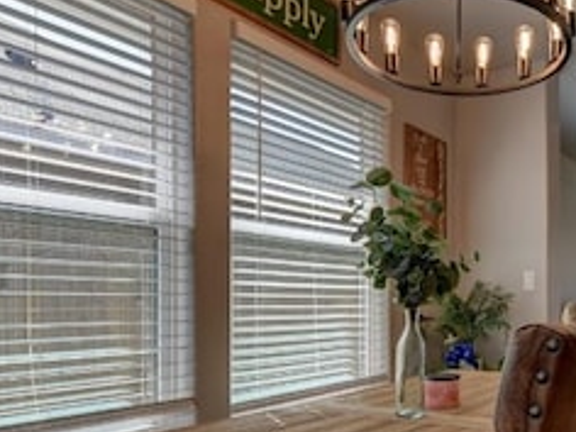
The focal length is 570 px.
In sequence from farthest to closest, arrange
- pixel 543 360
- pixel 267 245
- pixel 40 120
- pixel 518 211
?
pixel 518 211 → pixel 267 245 → pixel 40 120 → pixel 543 360

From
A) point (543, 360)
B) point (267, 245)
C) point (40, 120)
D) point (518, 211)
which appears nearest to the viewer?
point (543, 360)

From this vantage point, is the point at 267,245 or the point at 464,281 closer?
the point at 267,245

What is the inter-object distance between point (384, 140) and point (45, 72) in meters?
1.61

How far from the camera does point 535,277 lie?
3190 mm

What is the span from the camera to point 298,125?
2774 mm

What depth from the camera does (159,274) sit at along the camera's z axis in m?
2.26

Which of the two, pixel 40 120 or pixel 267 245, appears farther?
pixel 267 245

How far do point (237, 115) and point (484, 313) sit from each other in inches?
68.5

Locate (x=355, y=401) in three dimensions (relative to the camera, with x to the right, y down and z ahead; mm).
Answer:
(228, 617, 1876)

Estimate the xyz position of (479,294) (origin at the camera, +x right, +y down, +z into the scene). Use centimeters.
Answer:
(117, 47, 332)

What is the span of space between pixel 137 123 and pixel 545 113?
2.26m

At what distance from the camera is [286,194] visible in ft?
8.83

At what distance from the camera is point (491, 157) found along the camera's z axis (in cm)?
348

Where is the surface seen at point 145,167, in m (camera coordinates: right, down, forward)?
(-0.42, -0.14, 2.26)

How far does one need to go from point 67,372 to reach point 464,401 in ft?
3.97

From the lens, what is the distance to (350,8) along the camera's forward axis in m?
1.83

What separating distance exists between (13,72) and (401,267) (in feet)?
3.95

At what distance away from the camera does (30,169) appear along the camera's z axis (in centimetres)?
201

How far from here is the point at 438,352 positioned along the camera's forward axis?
10.8 feet

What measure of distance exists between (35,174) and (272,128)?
3.12 feet

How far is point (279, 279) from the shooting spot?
8.72ft
